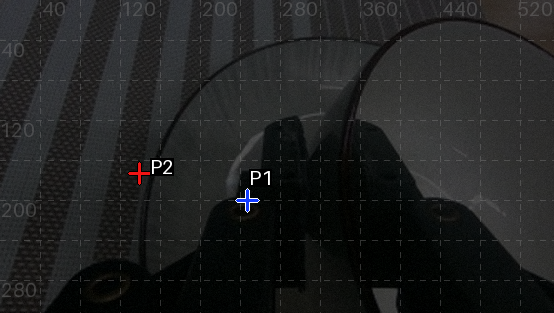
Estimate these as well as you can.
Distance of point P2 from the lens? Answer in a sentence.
The distance between the lens and point P2 is 15.1 cm.
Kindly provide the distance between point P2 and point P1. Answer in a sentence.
The direct distance between point P2 and point P1 works out to 8.7 cm.
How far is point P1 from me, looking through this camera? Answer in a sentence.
Point P1 is at a depth of 7.7 cm.
